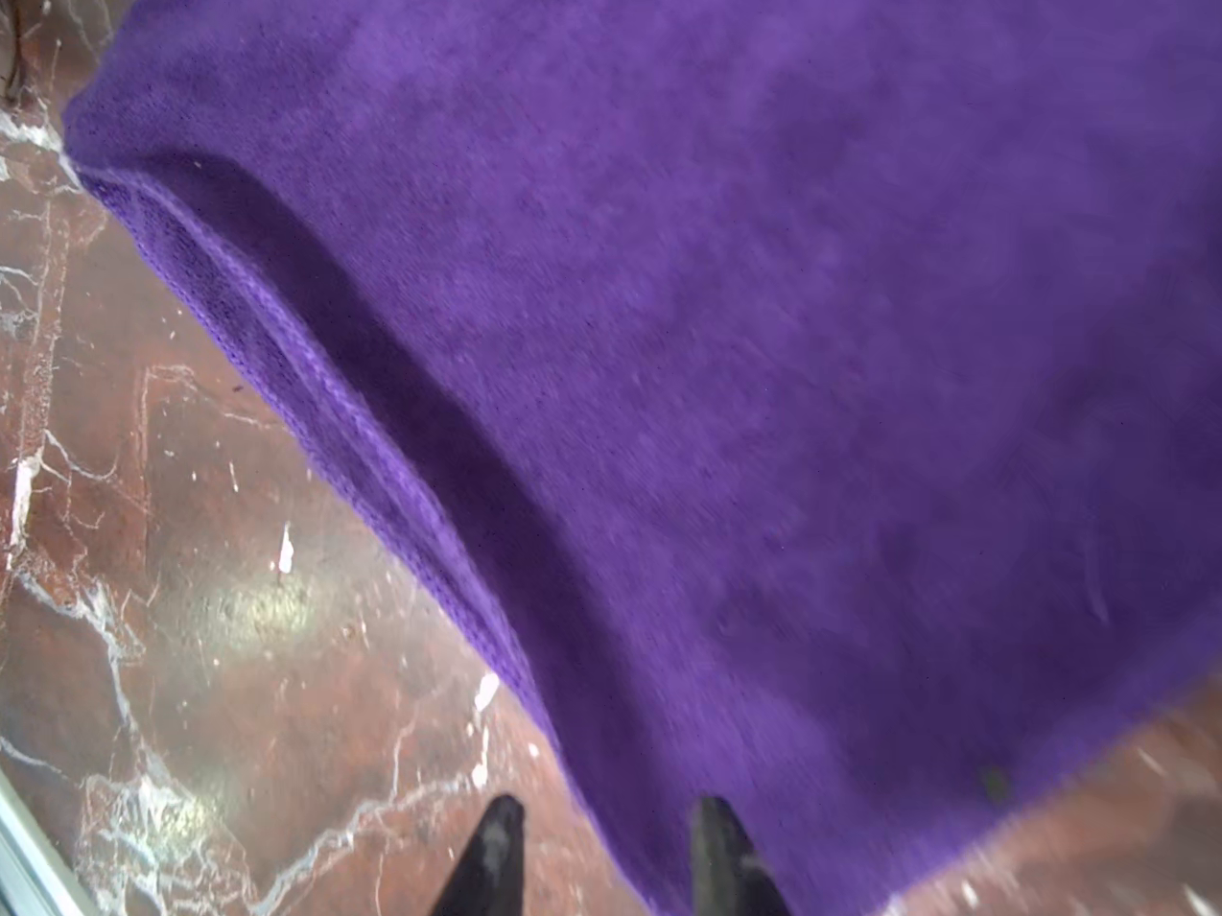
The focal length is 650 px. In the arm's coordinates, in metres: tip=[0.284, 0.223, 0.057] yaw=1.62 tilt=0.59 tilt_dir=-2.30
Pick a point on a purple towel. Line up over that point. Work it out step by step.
Purple towel: pixel (863, 280)
Spot straight below the gripper: (685, 698)
Error right in the image ≈ 0.033 m
Error up in the image ≈ 0.077 m
Image right, in the arm's axes = (cos(yaw), sin(yaw)) = (cos(1.62), sin(1.62)) = (-0.049, 0.999)
Image up, in the arm's axes = (-sin(yaw), cos(yaw)) = (-0.999, -0.049)
Move = error right × image right + error up × image up = 0.033 × (-0.049, 0.999) + 0.077 × (-0.999, -0.049) = (-0.079, 0.029) m
Goal = tip + move = (0.284, 0.223) + (-0.079, 0.029) = (0.205, 0.252) m
Distance to move = √((-0.079)² + 0.029²) = 0.084 m
Lined up before the move (within 0.02 m)? 0.084 ≥ 0.02, so no
